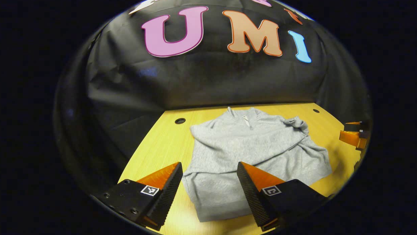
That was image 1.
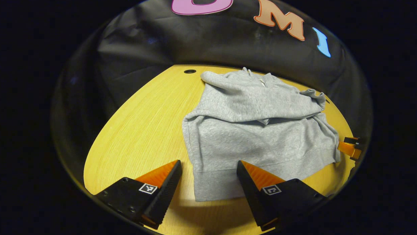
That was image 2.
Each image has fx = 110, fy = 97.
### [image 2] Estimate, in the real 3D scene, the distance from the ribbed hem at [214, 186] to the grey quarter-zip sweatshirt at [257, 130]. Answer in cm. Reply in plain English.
In the real scene, the ribbed hem at [214, 186] and the grey quarter-zip sweatshirt at [257, 130] are separated by 14.0 centimeters, point to point.

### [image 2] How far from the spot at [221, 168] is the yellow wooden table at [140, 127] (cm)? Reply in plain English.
The yellow wooden table at [140, 127] and the spot at [221, 168] sit about 18.7 centimeters from each other.

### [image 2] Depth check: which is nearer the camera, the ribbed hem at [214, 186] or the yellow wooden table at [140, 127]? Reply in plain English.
Depth-wise, of the ribbed hem at [214, 186] and the yellow wooden table at [140, 127], the nearer is the ribbed hem.

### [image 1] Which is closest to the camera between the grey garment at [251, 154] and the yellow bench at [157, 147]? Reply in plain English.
In the depth comparison of the grey garment at [251, 154] and the yellow bench at [157, 147], the closer one is the grey garment.

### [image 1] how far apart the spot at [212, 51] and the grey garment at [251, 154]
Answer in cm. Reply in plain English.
The spot at [212, 51] and the grey garment at [251, 154] are 46.0 centimeters apart.

